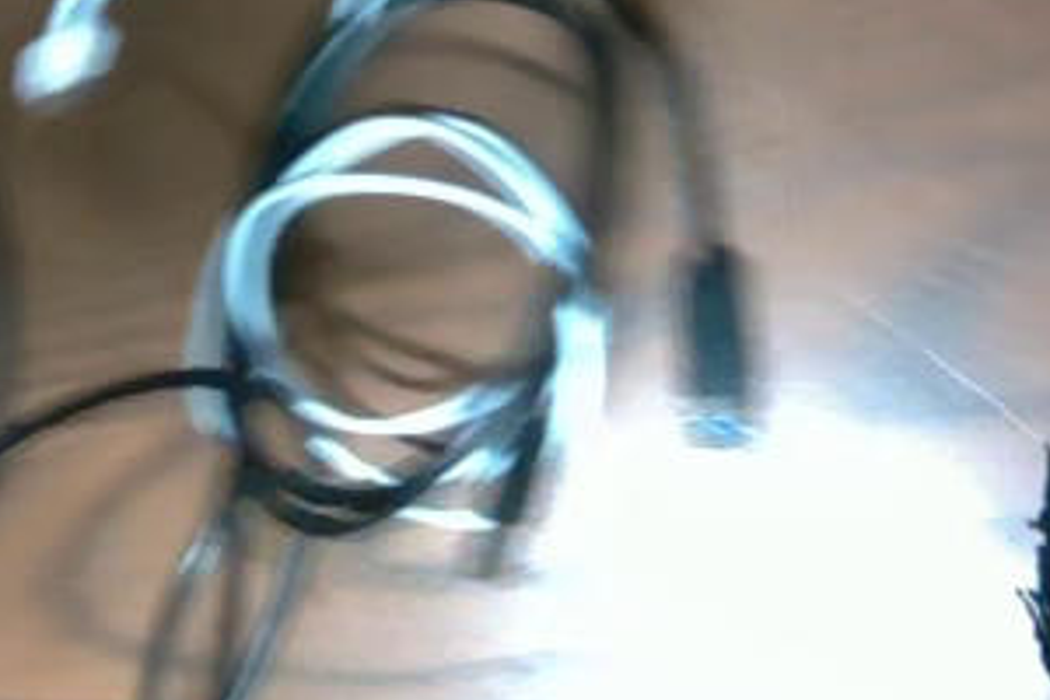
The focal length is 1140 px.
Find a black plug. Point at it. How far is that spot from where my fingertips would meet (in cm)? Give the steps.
Where the fingertips would meet: pixel (431, 607), depth ≈ 9.5 cm
Black plug: pixel (719, 376), depth ≈ 25.1 cm
Forward = object depth − fingertip depth = 25.1 − 9.5 = 15.6 cm
Right of the fingertips ≈ 6.3 cm
Down from the fingertips ≈ 0.6 cm
Total distance = √(forward² + right² + down²) = √(15.6² + 6.3² + 0.6²) = 16.8 cm
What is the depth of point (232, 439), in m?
0.30
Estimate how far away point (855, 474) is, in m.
0.24
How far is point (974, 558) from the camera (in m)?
0.23
